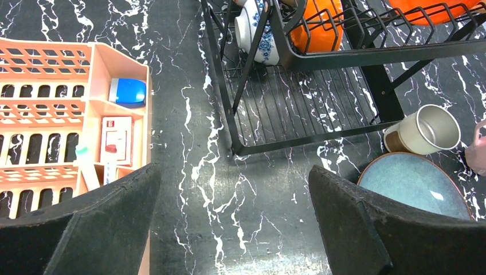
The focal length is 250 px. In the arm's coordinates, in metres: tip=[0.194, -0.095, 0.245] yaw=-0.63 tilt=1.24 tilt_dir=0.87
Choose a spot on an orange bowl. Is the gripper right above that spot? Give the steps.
Orange bowl: pixel (322, 37)
Going straight down, the gripper lands at: (207, 206)
Gap right in the picture: about 0.170 m
Gap up in the picture: about 0.261 m
Picture right, in the arm's axes = (cos(yaw), sin(yaw)) = (cos(-0.63), sin(-0.63)) = (0.808, -0.589)
Picture up, in the arm's axes = (-sin(yaw), cos(yaw)) = (0.589, 0.808)
Move = gap right * picture right + gap up * picture up = 0.170 * (0.808, -0.589) + 0.261 * (0.589, 0.808) = (0.291, 0.111) m
Goal = tip + move = (0.194, -0.095) + (0.291, 0.111) = (0.485, 0.016) m
Distance to move = sqrt(0.291^2 + 0.111^2) = 0.311 m
Lined up (within 0.02 m)? 0.311 >= 0.02, so no
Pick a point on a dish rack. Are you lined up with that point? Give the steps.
Dish rack: pixel (316, 98)
Going straight down, the gripper lands at: (207, 206)
Gap right in the picture: about 0.194 m
Gap up in the picture: about 0.197 m
Picture right, in the arm's axes = (cos(yaw), sin(yaw)) = (cos(-0.63), sin(-0.63)) = (0.808, -0.589)
Picture up, in the arm's axes = (-sin(yaw), cos(yaw)) = (0.589, 0.808)
Move = gap right * picture right + gap up * picture up = 0.194 * (0.808, -0.589) + 0.197 * (0.589, 0.808) = (0.273, 0.045) m
Goal = tip + move = (0.194, -0.095) + (0.273, 0.045) = (0.467, -0.050) m
Distance to move = sqrt(0.273^2 + 0.045^2) = 0.277 m
Lined up (within 0.02 m)? 0.277 >= 0.02, so no
